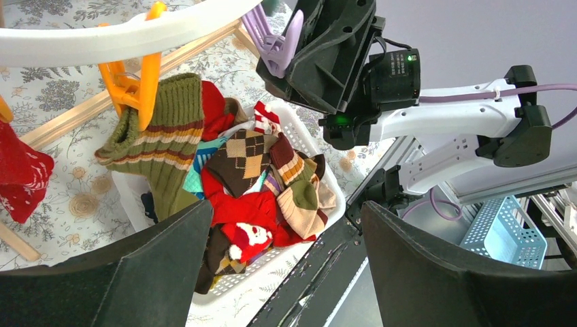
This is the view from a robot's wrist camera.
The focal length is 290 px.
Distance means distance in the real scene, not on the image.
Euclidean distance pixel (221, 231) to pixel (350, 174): 42 cm
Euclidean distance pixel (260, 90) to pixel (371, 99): 42 cm
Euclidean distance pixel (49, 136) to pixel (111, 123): 9 cm
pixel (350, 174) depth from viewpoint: 76 cm
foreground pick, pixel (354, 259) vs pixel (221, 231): Pixel (221, 231)
